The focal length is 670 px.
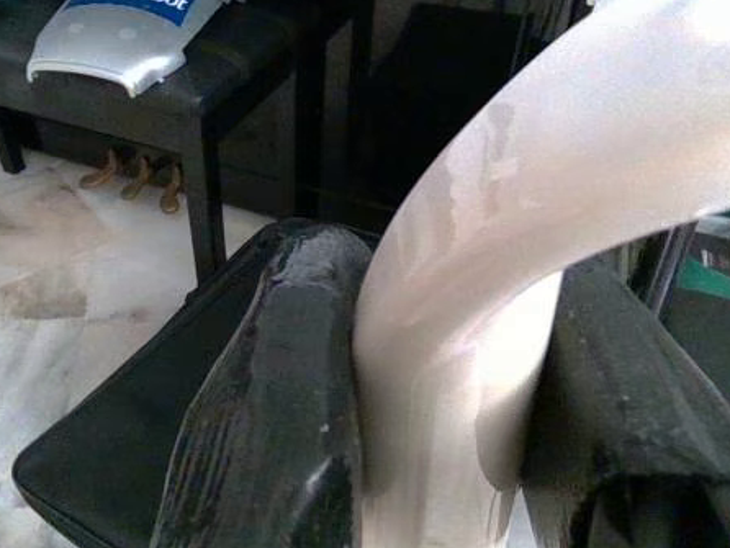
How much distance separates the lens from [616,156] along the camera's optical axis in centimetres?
7.1

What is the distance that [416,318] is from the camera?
61 millimetres

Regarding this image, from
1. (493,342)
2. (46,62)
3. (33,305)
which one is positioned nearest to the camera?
(493,342)

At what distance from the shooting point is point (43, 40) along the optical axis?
700mm

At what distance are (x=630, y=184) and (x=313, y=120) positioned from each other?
96.7 centimetres

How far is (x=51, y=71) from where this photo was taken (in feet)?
2.22

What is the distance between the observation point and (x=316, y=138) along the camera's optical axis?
1.03 metres

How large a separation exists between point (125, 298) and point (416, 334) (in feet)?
3.60

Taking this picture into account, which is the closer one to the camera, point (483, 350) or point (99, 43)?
point (483, 350)

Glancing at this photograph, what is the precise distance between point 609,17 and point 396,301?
4.1cm

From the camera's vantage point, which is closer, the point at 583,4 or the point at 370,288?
the point at 370,288

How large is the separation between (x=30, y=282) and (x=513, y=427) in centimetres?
117.7

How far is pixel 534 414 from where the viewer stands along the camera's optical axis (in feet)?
0.24

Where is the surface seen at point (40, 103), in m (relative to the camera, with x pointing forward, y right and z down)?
(0.729, -0.369, -0.193)

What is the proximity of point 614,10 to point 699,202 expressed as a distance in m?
0.02

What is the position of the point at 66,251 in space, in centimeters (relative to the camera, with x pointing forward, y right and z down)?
(115.5, -53.1, -4.1)

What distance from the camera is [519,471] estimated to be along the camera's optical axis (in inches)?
3.14

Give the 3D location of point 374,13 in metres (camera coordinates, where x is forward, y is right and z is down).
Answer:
(0.887, 0.012, -0.352)

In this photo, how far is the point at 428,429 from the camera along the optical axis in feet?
0.23

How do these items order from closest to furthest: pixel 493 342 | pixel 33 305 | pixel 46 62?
pixel 493 342, pixel 46 62, pixel 33 305

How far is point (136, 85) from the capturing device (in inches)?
26.54
